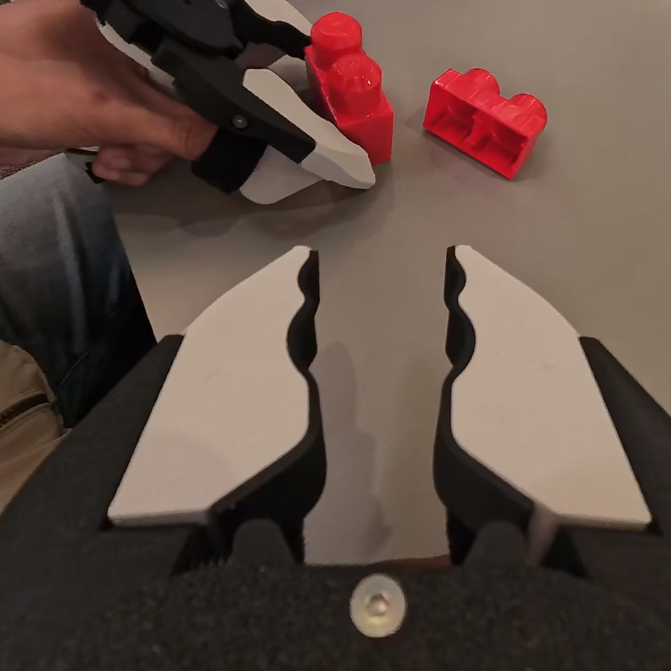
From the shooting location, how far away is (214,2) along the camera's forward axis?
7.39 inches

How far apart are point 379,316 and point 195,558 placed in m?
0.18

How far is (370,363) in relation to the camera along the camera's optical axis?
22.7 centimetres

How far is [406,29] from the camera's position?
0.30 meters

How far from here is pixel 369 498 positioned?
208 mm

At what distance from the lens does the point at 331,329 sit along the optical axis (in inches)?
9.20

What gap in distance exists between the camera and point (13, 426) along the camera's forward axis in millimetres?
334

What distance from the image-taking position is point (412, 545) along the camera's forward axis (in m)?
0.20

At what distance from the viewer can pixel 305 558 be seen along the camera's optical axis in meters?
0.20

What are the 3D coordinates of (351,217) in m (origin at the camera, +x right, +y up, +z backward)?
(0.011, 0.068, -0.253)

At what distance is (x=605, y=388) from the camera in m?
0.08

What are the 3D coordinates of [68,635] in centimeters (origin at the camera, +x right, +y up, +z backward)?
(-2.8, -3.2, -5.7)

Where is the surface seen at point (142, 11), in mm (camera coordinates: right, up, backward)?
(-66, 114, -158)
